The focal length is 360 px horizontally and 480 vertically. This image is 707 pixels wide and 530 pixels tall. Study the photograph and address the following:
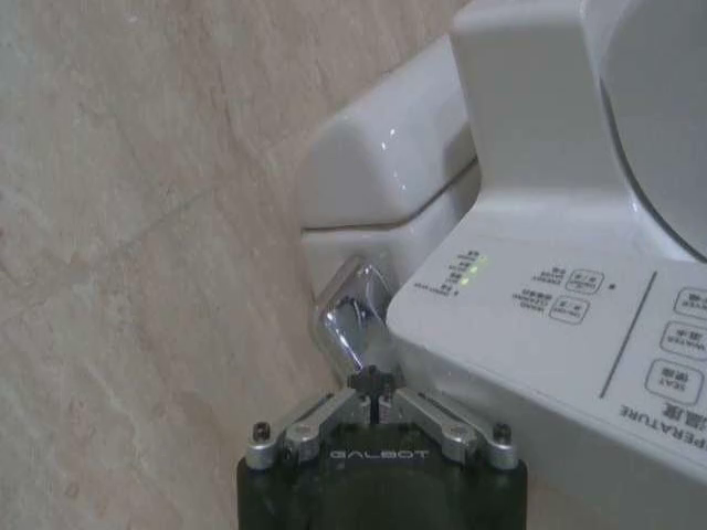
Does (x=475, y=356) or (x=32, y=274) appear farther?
(x=32, y=274)

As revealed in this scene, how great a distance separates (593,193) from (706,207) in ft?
0.13

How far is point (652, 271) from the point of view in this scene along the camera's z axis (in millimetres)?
140

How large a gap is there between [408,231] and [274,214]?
17.9cm

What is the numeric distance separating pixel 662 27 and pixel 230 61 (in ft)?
1.10

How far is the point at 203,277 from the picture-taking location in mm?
340

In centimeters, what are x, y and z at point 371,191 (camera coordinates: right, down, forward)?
(1.2, -4.3, 25.8)

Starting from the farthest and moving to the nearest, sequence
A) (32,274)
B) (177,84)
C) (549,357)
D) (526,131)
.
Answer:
(177,84)
(32,274)
(526,131)
(549,357)

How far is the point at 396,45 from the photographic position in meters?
0.46

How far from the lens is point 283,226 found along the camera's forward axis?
0.38 m

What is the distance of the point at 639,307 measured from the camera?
0.13 meters

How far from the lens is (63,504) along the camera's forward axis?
0.941 feet

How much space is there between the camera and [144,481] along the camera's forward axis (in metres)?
0.32

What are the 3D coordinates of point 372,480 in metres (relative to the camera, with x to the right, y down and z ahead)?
(0.005, 0.048, 0.109)

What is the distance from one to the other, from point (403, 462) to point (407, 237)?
14.8 cm

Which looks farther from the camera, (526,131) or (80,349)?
(80,349)

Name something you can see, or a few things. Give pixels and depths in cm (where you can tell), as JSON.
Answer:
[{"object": "button panel", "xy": [475, 268], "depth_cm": 18.4}, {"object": "chrome flush lever", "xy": [351, 316]}]

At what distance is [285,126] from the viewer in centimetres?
38.3
